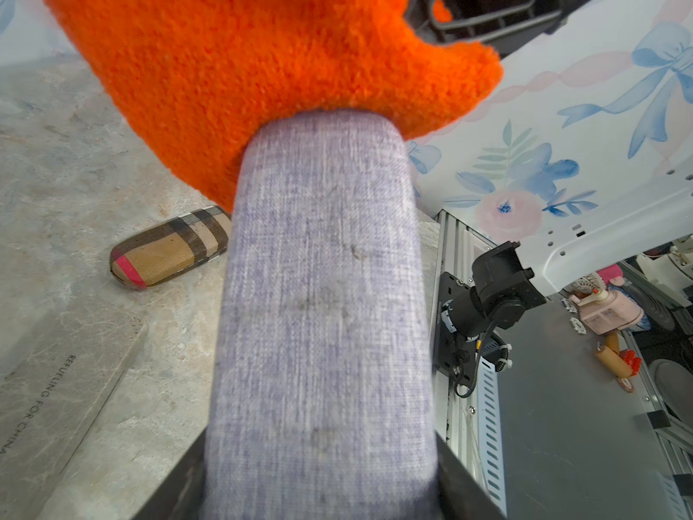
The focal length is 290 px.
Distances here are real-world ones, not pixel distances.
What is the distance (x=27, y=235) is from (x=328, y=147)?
37.4 cm

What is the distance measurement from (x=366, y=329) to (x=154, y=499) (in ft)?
0.208

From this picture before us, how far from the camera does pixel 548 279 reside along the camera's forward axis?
0.381 meters

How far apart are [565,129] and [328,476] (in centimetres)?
71.1

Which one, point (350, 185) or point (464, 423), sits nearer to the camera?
point (350, 185)

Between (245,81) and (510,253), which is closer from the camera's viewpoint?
(245,81)

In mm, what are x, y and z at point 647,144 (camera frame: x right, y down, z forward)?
(526, -192, 572)

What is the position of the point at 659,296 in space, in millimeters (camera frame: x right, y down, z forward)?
(1026, 112, 1065)

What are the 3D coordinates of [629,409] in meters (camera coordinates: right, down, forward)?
(0.551, 0.274, 0.623)

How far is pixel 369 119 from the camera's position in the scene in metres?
0.094

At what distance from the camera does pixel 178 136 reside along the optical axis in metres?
0.094

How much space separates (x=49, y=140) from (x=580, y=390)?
0.928 metres

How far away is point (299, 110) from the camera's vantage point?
93mm

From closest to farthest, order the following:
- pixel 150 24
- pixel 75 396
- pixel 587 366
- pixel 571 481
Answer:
1. pixel 150 24
2. pixel 75 396
3. pixel 571 481
4. pixel 587 366

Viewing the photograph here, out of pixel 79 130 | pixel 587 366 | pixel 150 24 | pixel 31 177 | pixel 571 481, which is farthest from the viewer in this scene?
pixel 587 366

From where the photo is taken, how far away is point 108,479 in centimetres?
21.0

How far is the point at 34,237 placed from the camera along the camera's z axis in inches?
10.83

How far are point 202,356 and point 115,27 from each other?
0.280 m

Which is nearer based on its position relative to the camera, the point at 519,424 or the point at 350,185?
the point at 350,185

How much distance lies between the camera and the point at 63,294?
0.856 ft

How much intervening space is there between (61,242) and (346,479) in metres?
0.384

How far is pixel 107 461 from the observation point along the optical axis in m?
0.215

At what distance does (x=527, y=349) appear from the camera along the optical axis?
1.899ft
